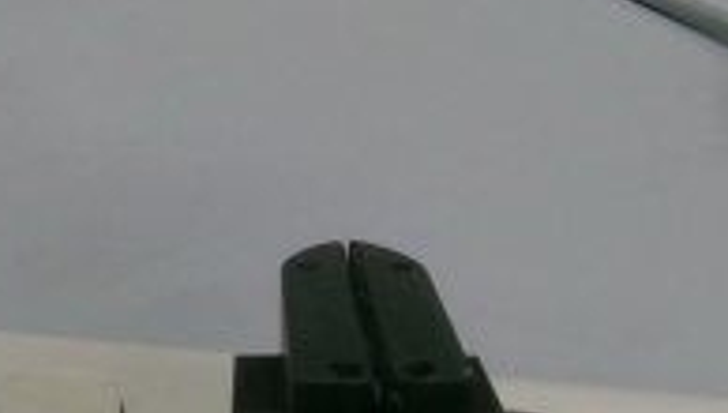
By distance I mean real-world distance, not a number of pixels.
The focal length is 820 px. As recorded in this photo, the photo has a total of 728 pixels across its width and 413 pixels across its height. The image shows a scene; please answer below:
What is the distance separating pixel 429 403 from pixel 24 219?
129 millimetres

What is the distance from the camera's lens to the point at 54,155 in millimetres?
192

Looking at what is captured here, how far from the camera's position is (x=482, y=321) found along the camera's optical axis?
181 millimetres

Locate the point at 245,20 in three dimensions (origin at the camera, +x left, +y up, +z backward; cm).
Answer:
(3.6, 5.6, -24.9)

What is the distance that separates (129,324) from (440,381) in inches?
3.93

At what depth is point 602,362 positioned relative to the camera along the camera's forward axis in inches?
7.03

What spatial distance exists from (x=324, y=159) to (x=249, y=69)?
0.041 meters

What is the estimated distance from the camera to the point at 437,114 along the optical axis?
23.2 cm

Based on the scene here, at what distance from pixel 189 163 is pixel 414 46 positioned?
88 millimetres

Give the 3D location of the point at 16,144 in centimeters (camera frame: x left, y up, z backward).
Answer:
(8.5, 1.5, -19.2)

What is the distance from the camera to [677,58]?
276 millimetres

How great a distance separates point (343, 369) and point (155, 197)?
0.119m

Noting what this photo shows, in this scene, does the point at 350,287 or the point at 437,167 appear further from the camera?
the point at 437,167

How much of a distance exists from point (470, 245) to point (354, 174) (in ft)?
0.112

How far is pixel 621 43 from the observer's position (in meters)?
0.277

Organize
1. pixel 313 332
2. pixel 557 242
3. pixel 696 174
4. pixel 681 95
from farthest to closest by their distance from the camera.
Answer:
pixel 681 95
pixel 696 174
pixel 557 242
pixel 313 332

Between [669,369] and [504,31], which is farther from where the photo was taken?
[504,31]

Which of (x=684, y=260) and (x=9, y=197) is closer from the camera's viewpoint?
(x=9, y=197)

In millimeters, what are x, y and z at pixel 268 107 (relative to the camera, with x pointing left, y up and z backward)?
(26, 27, -221)

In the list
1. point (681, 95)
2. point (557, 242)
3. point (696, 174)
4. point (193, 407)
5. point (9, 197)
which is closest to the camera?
point (193, 407)

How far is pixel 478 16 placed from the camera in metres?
0.273

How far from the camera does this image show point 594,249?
20.4 centimetres

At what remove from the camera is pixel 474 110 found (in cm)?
23.6
